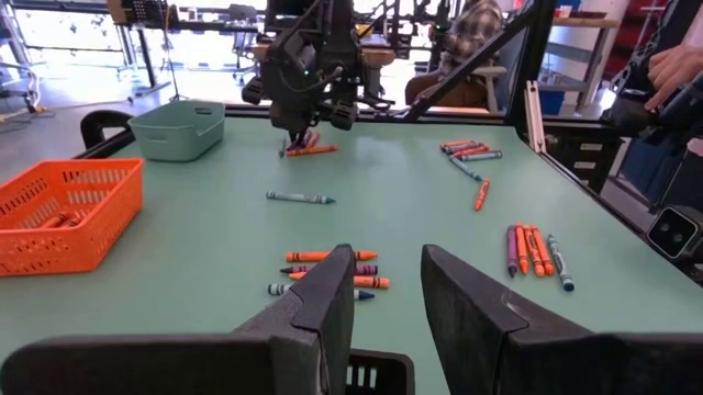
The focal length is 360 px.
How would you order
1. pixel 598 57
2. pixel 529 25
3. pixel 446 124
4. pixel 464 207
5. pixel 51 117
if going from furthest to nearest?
pixel 598 57 → pixel 51 117 → pixel 446 124 → pixel 529 25 → pixel 464 207

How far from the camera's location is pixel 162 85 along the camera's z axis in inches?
143.13

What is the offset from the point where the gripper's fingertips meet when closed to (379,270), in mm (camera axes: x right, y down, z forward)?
(15, 53, 259)

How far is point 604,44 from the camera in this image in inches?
133.19

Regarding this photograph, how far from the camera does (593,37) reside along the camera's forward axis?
11.300 feet

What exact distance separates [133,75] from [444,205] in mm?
4351

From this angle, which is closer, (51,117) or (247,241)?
(247,241)

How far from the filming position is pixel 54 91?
3372 mm

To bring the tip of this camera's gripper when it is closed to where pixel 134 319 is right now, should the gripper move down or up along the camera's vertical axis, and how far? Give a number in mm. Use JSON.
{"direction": "down", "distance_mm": 82}

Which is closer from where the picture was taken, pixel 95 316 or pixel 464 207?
pixel 95 316

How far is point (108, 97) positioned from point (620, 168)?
450.8 centimetres

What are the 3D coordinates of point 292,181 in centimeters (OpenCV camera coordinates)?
(-9.1, -2.8, 52.4)

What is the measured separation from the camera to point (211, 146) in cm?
61.8

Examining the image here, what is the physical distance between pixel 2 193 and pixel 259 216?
0.253m

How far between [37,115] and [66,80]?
0.864 meters

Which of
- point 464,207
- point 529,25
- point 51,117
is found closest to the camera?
point 464,207

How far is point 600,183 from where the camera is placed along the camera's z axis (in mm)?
809

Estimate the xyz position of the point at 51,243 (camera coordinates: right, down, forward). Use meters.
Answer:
(-0.269, 0.037, 0.312)

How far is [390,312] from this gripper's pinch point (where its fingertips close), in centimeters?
22.7

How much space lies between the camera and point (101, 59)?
3716 millimetres

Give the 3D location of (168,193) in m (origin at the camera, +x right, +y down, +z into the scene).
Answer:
(-0.252, -0.010, 0.479)

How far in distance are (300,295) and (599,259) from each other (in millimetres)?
434

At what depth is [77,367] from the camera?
0.036 metres

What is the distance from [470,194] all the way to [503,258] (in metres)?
0.138

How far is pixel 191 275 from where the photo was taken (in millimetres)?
349

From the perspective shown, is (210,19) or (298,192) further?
(210,19)

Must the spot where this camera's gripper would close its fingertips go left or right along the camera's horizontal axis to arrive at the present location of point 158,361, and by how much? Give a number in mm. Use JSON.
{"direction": "left", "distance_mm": 30}
